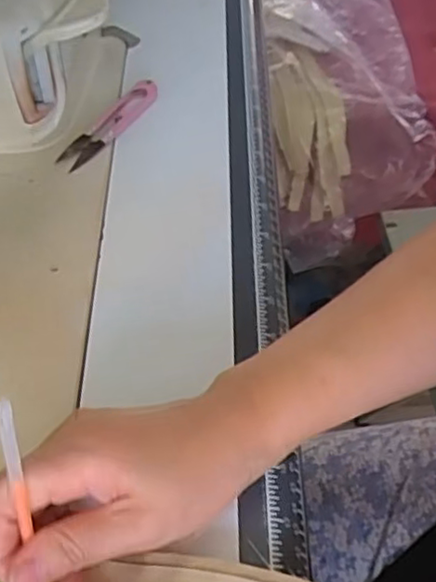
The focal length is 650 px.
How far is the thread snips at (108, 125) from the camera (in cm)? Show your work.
Edges: (68, 170), (157, 87)
True size ≈ 8.9 cm
Apparent size = √((157 - 68)² + (170 - 87)²) = 122 px
Distance from the camera = focal length × true size / apparent size = 650 × 8.9 / 122 = 47.4 cm
